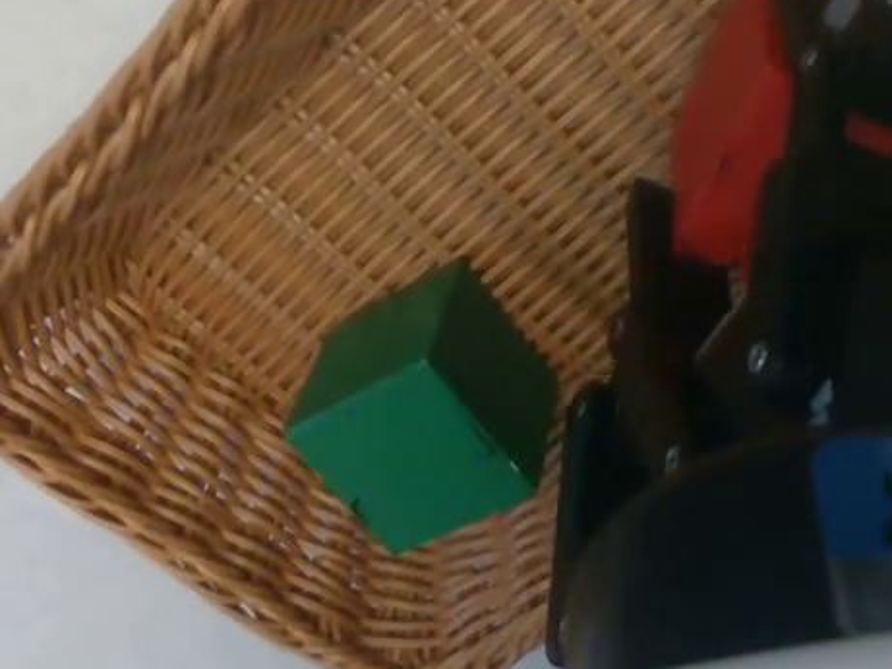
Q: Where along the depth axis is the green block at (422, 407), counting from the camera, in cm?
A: 29.9cm
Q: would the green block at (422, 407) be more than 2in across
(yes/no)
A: Yes
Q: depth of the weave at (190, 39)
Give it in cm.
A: 26.3cm
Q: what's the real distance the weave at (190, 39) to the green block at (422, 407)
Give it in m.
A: 0.104m
